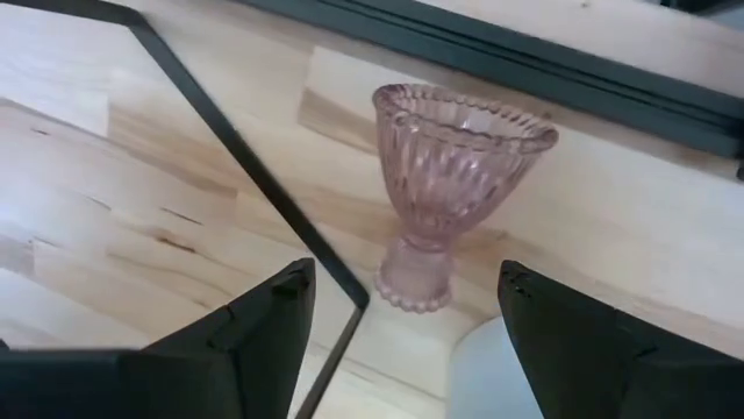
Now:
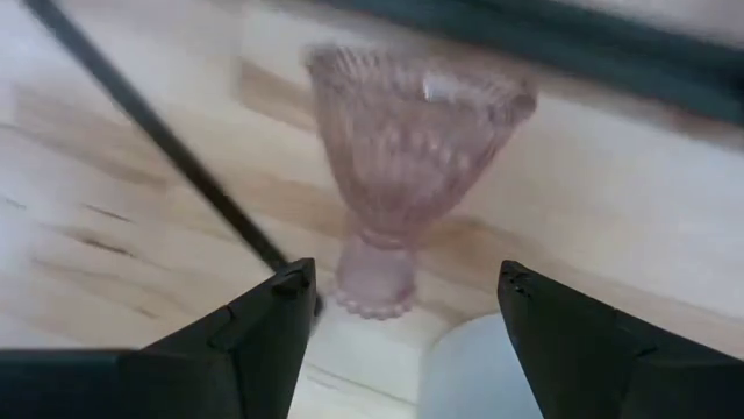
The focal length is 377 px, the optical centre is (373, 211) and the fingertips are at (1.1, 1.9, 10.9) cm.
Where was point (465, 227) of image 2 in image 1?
[494, 237]
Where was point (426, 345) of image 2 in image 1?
[454, 341]
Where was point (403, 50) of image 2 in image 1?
[453, 89]
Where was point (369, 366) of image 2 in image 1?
[403, 359]
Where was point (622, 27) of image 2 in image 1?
[633, 74]
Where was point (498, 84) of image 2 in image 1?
[527, 118]
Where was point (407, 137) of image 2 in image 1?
[451, 160]
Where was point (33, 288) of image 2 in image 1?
[108, 278]
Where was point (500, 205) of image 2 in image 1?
[525, 219]
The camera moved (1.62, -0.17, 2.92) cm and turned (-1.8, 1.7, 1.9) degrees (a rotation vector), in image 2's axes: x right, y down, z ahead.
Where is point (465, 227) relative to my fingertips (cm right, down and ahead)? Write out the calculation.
Match in image 1: (494, 237)
Lens distortion: small
With the camera's turn undone = (494, 237) rotated by (1.8, -1.7, -1.9) degrees = (482, 221)
Shift in x = 482 - 465 = 17 px
Pixels from centre = 482 - 373 = 109 px
Depth = (focal length * move right - pixels from centre * move ahead) / shift = (377 * 1.62 - 109 * 2.92) / 17 = (610.74 - 318.28) / 17 = 292.46 / 17 = 17.2 cm
Right of the camera = (x - centre x) * depth / focal length = (465 - 373) * 17.2 / 377 = 4.2 cm
Down from the camera = (y - centre y) * depth / focal length = (227 - 211) * 17.2 / 377 = 0.7 cm
Offset = (right, down, depth) - fingertips = (4.2, 0.7, 17.2) - (1.1, 1.9, 10.9) = (3.1, -1.2, 6.3) cm
If I closed now, would that point be between the fingertips? no
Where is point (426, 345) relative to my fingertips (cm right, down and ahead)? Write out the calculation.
Match in image 1: (454, 341)
Lens distortion: small
With the camera's turn undone = (454, 341) rotated by (1.8, -1.7, -1.9) degrees = (446, 325)
Shift in x = 446 - 426 = 20 px
Pixels from centre = 446 - 373 = 73 px
Depth = (focal length * move right - pixels from centre * move ahead) / shift = (377 * 1.62 - 73 * 2.92) / 20 = (610.74 - 213.16) / 20 = 397.58 / 20 = 19.9 cm
Right of the camera = (x - centre x) * depth / focal length = (426 - 373) * 19.9 / 377 = 2.8 cm
Down from the camera = (y - centre y) * depth / focal length = (345 - 211) * 19.9 / 377 = 7.1 cm
Offset = (right, down, depth) - fingertips = (2.8, 7.1, 19.9) - (1.1, 1.9, 10.9) = (1.7, 5.2, 9.0) cm
If I closed now, would that point be between the fingertips? no
